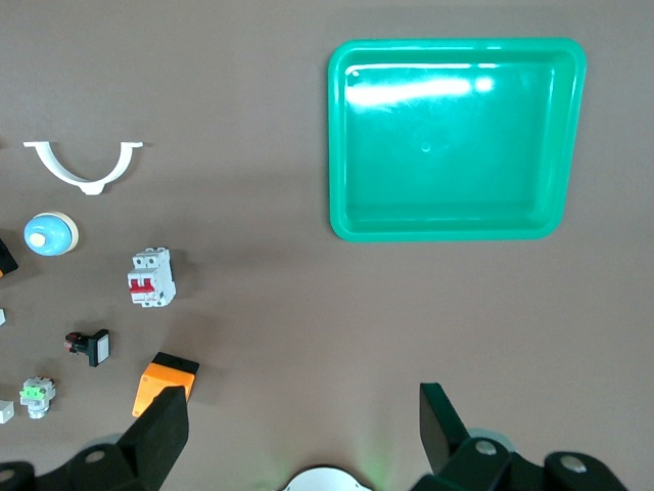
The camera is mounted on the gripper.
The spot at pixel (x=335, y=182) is 2.3 cm above the table.
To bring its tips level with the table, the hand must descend 43.2 cm.
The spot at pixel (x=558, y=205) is 2.5 cm above the table.
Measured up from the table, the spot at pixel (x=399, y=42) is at 2.4 cm.
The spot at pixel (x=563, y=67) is 1.6 cm above the table.
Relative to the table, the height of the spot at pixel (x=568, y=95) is 2.2 cm.
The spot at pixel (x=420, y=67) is 0.0 cm above the table.
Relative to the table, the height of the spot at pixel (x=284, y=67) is 0.0 cm.
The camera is 57.1 cm above the table.
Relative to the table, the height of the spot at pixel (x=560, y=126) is 1.6 cm.
